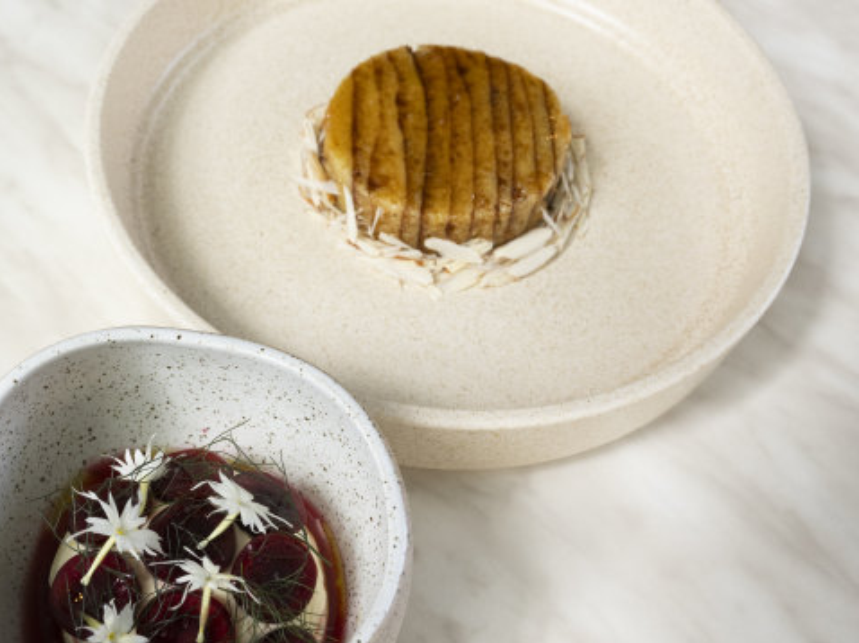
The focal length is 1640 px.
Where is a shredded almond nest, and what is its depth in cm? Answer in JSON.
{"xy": [450, 254], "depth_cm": 53.2}
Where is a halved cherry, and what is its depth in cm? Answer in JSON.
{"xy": [182, 638], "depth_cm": 39.0}
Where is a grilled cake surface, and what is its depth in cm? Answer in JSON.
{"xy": [444, 144], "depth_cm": 53.3}
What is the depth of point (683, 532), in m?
0.50
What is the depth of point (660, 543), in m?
0.50
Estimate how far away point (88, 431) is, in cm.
43.1
